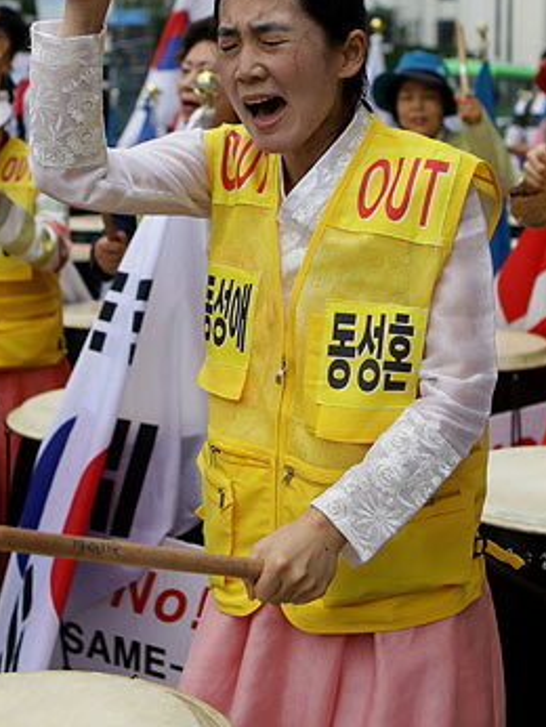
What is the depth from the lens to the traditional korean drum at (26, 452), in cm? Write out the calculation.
Edges: (54, 389), (7, 520)
Actual size parallel to the image plane ≈ 38.6 cm
Size in pixels = √((54 - 7)² + (520 - 389)²) = 139 px
Focal length ≈ 1310 px
Distance from the camera = focal length × actual size / size in pixels = 1310 × 38.6 / 139 = 363.8 cm
